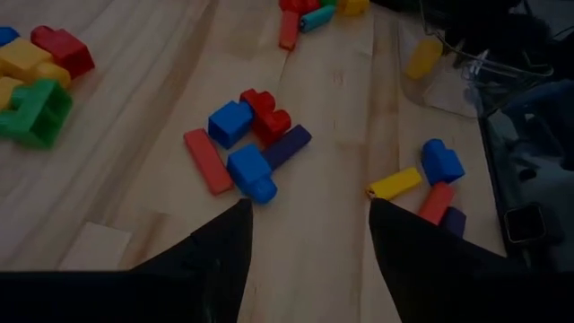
Question: What width must the gripper clear to close on the red block at (202,149)?
Answer: About 2.4 centimetres.

Question: Looking at the picture, what's the actual width of the blue block at (231,117)?
Answer: About 5.5 centimetres.

Question: What is the distance between the camera and the red block at (202,149)?
Answer: About 31.3 centimetres.

